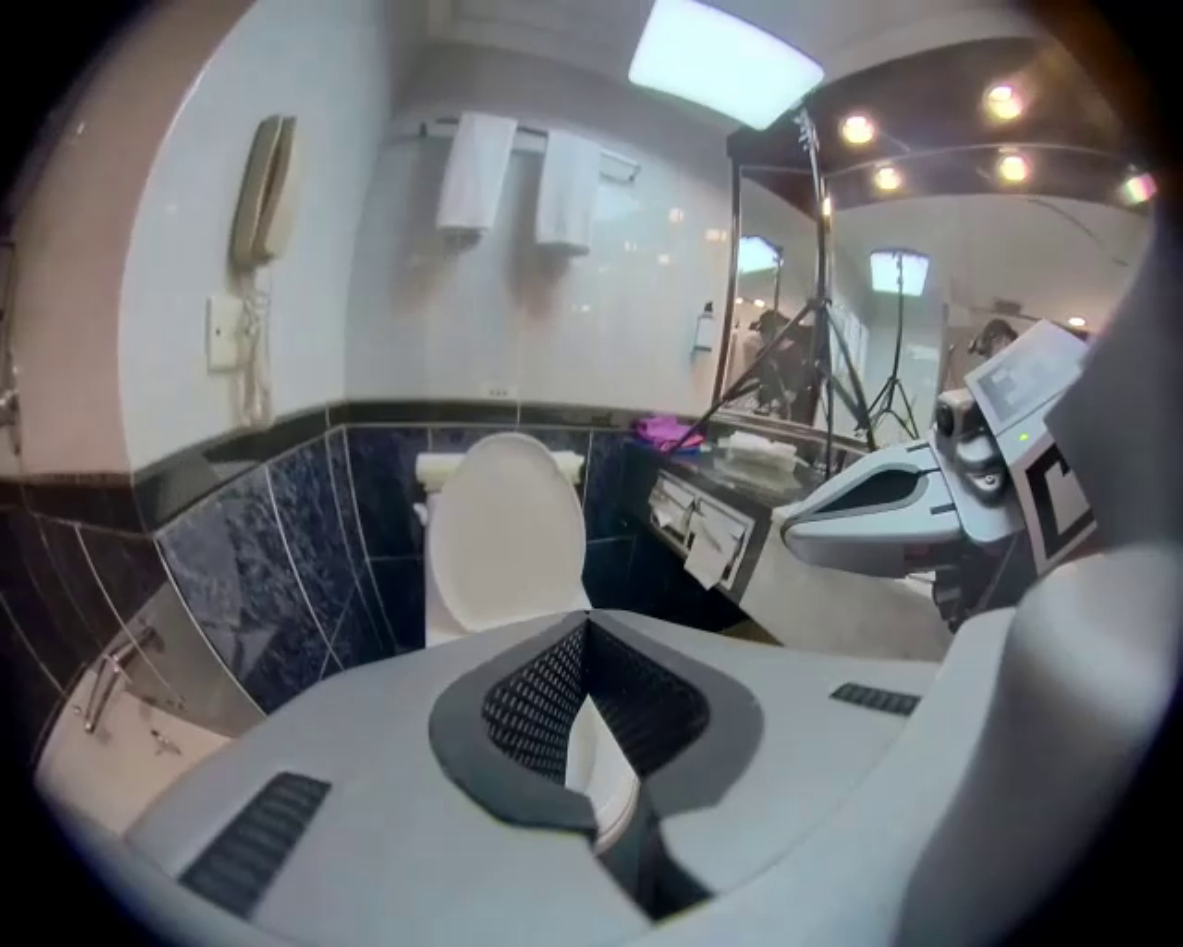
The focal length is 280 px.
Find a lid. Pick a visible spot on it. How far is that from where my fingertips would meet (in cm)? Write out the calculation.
Where the fingertips would meet: at (604, 600), depth ≈ 11.0 cm
Lid: at (505, 537), depth ≈ 60.6 cm
Ahead = object depth − fingertip depth = 60.6 − 11.0 = 49.6 cm
Right of the fingertips ≈ -18.8 cm
Down from the fingertips ≈ 9.4 cm
Straight-line distance = √(ahead² + right² + down²) = √(49.6² + (-18.8)² + 9.4²) = 53.9 cm
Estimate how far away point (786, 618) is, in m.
0.402
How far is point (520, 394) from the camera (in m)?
0.735
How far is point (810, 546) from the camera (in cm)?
13.4
